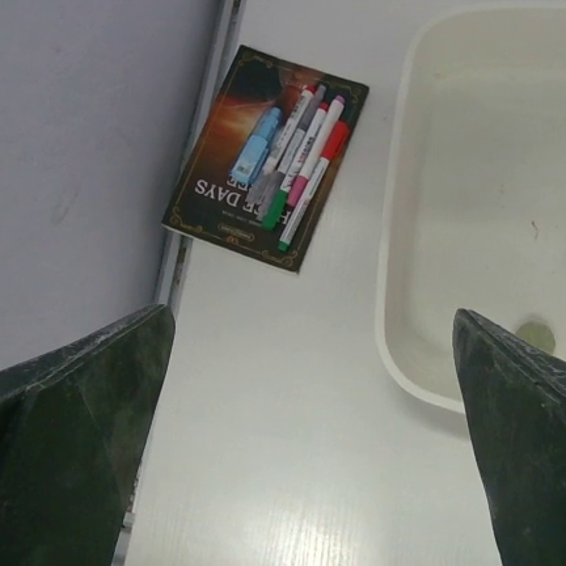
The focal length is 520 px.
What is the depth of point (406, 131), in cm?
46.1
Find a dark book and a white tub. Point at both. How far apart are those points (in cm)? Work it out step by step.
Dark book: pixel (256, 182), depth: about 51.7 cm
White tub: pixel (549, 119), depth: about 50.9 cm
Difference in the image plane: about 30.0 cm
Depth difference = 51.7 - 50.9 = 0.8 cm
Total distance = sqrt(difference in the image plane^2 + depth difference^2) = sqrt(30.0^2 + 0.8^2) = 30.0 cm
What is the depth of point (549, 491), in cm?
8.7
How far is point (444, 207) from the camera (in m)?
0.50
